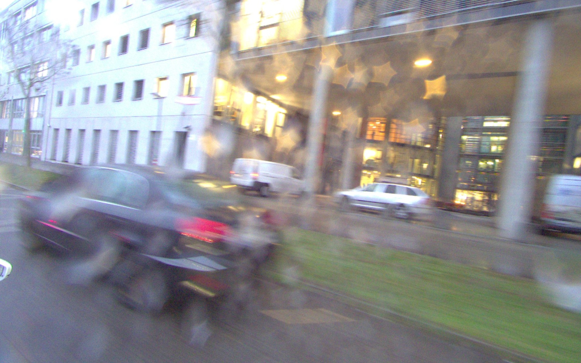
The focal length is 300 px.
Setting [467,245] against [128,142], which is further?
[128,142]

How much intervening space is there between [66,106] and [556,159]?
52.7 metres

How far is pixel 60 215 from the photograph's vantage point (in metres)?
3.89

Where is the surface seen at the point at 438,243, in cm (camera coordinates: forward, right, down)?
(752, 369, 131)

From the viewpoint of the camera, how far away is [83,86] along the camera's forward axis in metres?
25.9

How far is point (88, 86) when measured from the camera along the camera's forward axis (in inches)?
999

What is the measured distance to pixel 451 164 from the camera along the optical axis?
40.3 metres

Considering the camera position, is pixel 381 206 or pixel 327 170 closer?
pixel 381 206

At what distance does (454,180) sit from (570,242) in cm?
3062

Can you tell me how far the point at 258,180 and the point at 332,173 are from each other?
20.2 m

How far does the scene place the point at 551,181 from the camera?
12.3 meters

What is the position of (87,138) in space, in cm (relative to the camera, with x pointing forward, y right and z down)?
(2491, -1702, -408)

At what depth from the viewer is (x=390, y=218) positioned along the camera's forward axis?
1176 cm

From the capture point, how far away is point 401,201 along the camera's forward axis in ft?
41.6

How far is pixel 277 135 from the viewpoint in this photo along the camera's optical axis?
2562 cm

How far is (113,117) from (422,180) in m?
35.5

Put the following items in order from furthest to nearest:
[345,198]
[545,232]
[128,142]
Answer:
[128,142], [545,232], [345,198]

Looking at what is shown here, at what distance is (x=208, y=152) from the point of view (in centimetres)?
1847

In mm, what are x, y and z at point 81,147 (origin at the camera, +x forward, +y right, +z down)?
(25987, -18323, -3535)

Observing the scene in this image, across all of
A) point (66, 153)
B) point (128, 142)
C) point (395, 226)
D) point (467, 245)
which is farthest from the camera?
point (66, 153)

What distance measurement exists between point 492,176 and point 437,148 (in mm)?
16088

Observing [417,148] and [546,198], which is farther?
[417,148]

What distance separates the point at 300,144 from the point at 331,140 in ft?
20.3
